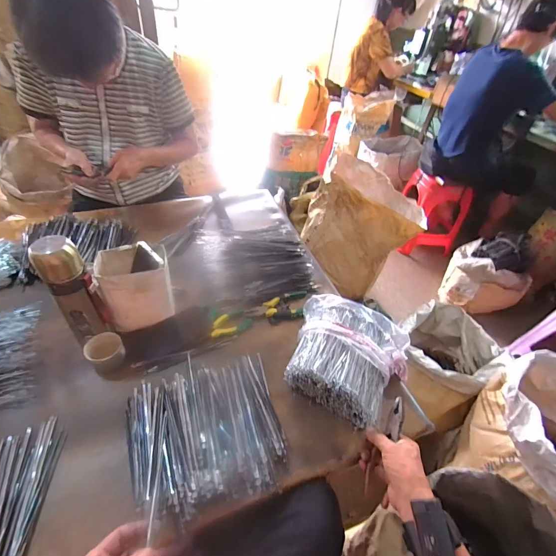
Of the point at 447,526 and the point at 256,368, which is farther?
the point at 256,368

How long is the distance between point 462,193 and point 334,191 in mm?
1063

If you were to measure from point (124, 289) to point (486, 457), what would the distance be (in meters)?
0.852

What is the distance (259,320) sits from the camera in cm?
69.3

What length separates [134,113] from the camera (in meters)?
0.922

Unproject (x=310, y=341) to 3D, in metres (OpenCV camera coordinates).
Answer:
(0.061, 0.118, 0.586)

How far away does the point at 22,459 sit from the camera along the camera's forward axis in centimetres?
45.5

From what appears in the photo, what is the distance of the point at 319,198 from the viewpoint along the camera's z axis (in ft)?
4.145

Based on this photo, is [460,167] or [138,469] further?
[460,167]

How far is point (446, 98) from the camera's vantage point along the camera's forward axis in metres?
1.724

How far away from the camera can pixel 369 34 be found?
6.909 feet

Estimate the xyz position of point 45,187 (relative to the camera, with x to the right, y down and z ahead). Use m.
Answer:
(-1.042, -0.407, 1.372)

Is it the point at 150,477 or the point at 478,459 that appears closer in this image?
the point at 150,477

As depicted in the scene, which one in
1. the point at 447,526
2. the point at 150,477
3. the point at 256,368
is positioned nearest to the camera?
the point at 447,526

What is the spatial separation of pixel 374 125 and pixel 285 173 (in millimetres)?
884

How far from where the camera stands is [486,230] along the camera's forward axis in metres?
2.109

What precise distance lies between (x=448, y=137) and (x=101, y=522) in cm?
203.4

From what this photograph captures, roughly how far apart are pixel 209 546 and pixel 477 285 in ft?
5.545

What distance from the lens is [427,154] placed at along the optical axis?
184.0 cm

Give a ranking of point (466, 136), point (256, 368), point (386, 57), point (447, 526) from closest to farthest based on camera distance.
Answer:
1. point (447, 526)
2. point (256, 368)
3. point (466, 136)
4. point (386, 57)

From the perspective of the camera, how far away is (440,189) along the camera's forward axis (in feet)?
5.946

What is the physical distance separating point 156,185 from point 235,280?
1.781 ft

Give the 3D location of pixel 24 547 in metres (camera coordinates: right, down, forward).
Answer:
(-0.323, 0.343, 0.387)
